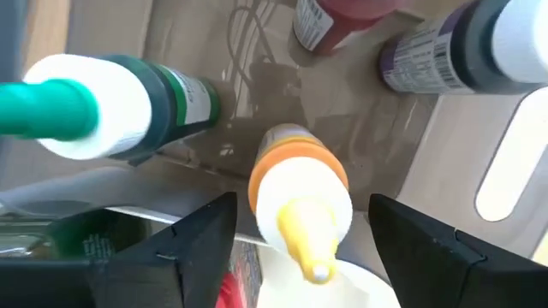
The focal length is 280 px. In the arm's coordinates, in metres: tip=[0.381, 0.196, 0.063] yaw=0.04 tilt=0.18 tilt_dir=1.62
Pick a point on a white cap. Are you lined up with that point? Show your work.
White cap: pixel (524, 39)
Where the gripper would land: (302, 205)
Error right in the image ≈ 0.055 m
Error up in the image ≈ 0.055 m
Image right, in the arm's axes = (cos(yaw), sin(yaw)) = (cos(0.04), sin(0.04)) = (0.999, 0.040)
Image up, in the arm's axes = (-sin(yaw), cos(yaw)) = (-0.040, 0.999)
Move = error right · image right + error up · image up = 0.055 · (0.999, 0.040) + 0.055 · (-0.040, 0.999) = (0.053, 0.057) m
Goal = tip + move = (0.381, 0.196) + (0.053, 0.057) = (0.434, 0.253) m
Length of the move = √(0.053² + 0.057²) = 0.078 m
Lined up (within 0.02 m)? 0.078 ≥ 0.02, so no
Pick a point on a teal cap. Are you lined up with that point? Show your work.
Teal cap: pixel (95, 106)
Where the gripper would land: (302, 205)
Error right in the image ≈ -0.054 m
Error up in the image ≈ 0.038 m
Image right, in the arm's axes = (cos(yaw), sin(yaw)) = (cos(0.04), sin(0.04)) = (0.999, 0.040)
Image up, in the arm's axes = (-sin(yaw), cos(yaw)) = (-0.040, 0.999)
Move = error right · image right + error up · image up = -0.054 · (0.999, 0.040) + 0.038 · (-0.040, 0.999) = (-0.055, 0.036) m
Goal = tip + move = (0.381, 0.196) + (-0.055, 0.036) = (0.326, 0.232) m
Length of the move = √((-0.055)² + 0.036²) = 0.066 m
Lined up (within 0.02 m)? 0.066 ≥ 0.02, so no
